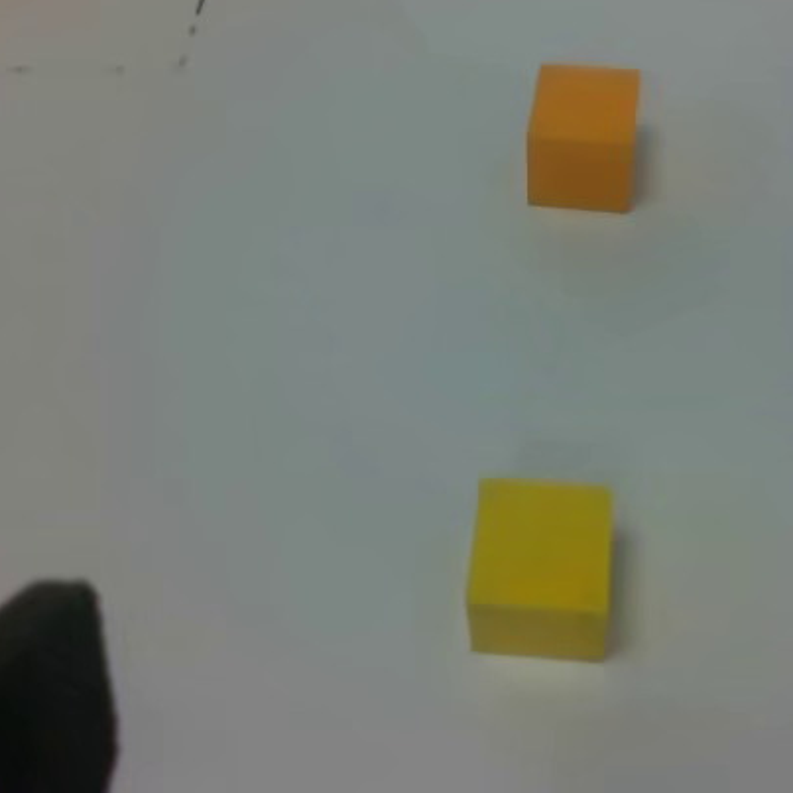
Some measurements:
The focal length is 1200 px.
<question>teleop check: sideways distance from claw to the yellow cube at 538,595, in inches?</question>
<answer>0.6 inches to the right</answer>
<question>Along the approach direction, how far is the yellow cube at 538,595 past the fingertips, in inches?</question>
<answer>roughly 5.4 inches</answer>
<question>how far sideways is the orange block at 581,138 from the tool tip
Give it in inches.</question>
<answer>1.4 inches to the right</answer>
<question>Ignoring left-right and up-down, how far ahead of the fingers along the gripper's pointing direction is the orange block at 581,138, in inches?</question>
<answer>roughly 10.4 inches</answer>
